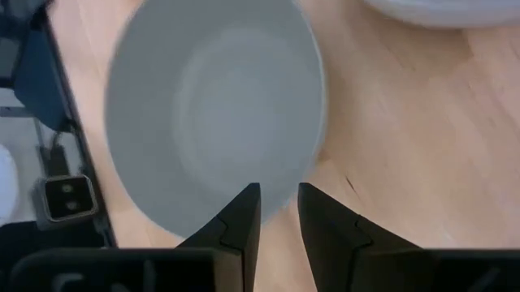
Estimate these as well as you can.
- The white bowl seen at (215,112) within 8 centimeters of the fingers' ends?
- no
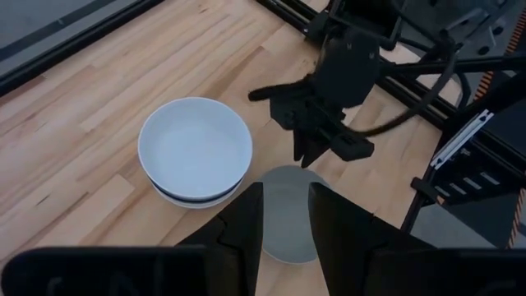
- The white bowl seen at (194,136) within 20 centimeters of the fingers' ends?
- no
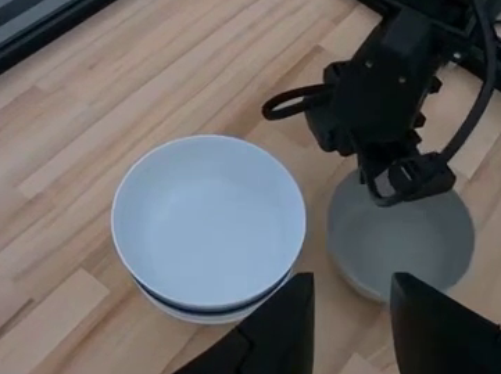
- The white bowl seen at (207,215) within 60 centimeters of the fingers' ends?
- yes
